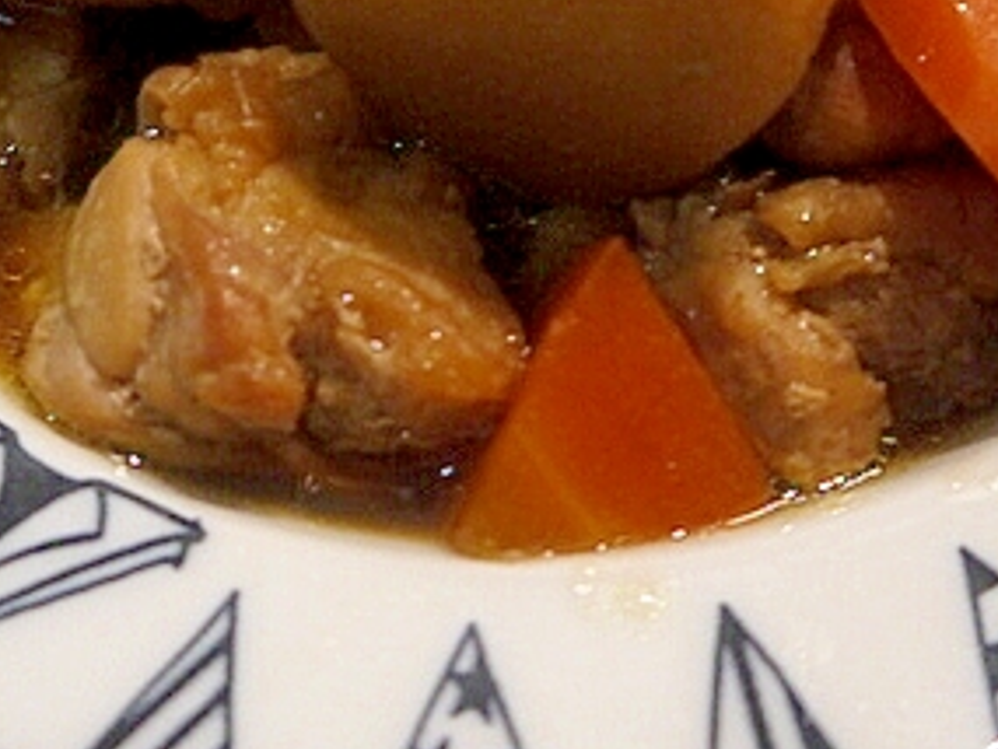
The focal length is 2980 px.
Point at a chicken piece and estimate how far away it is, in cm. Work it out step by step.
Position in the image: (274, 288)
Edges: (75, 218), (520, 372)
Apparent span = √((520 - 75)² + (372 - 218)²) = 471 px
Actual span ≈ 4.3 cm
Depth = focal length × actual span / apparent span = 2980 × 4.3 / 471 = 27.2 cm
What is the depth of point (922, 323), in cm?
27.8
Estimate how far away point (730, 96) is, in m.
0.27
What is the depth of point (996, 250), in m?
0.28
